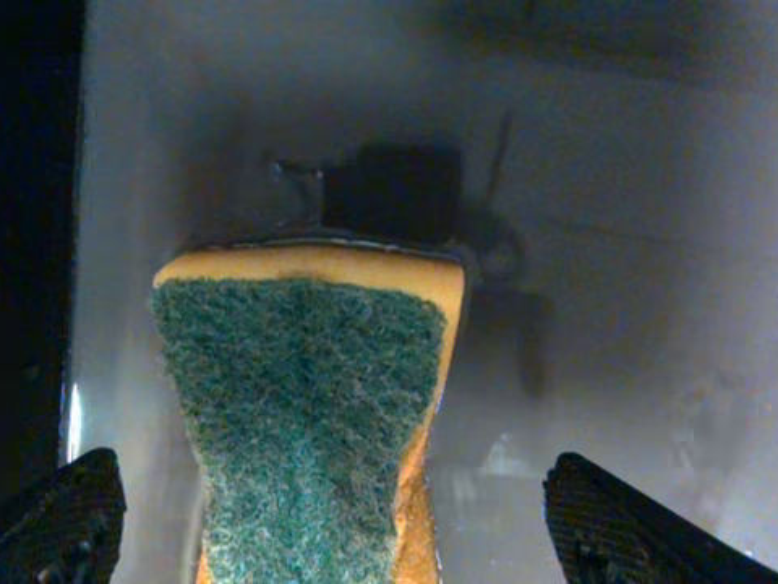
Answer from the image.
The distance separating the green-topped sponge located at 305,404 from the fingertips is 1.7 cm.
